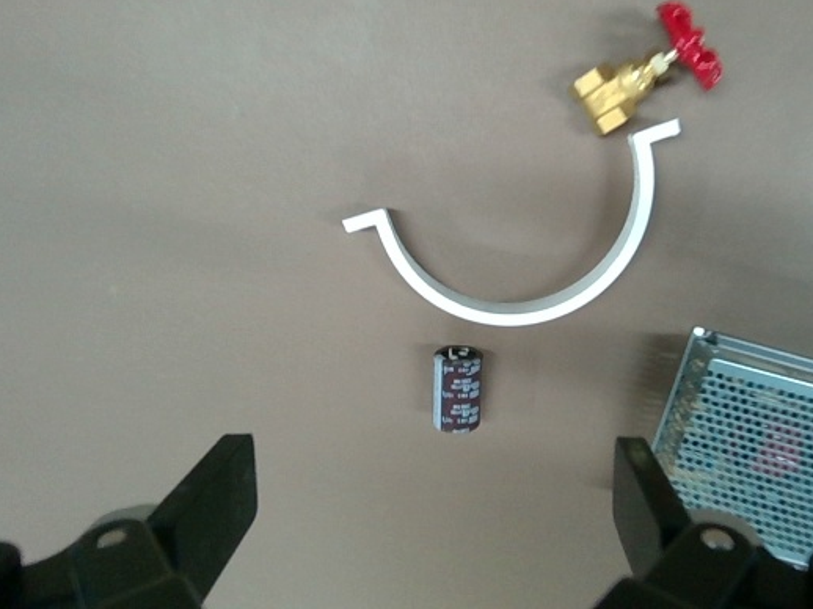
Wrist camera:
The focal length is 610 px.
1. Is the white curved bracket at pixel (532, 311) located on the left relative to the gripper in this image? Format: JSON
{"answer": false}
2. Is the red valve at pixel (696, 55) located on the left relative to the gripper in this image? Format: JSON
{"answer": false}
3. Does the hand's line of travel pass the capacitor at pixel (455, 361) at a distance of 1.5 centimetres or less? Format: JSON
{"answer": false}
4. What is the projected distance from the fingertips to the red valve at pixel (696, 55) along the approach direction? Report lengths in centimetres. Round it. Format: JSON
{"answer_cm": 16}
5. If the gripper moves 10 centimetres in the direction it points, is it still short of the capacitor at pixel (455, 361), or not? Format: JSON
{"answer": true}
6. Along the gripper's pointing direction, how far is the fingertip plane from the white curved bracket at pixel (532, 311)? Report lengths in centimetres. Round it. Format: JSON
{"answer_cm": 20}
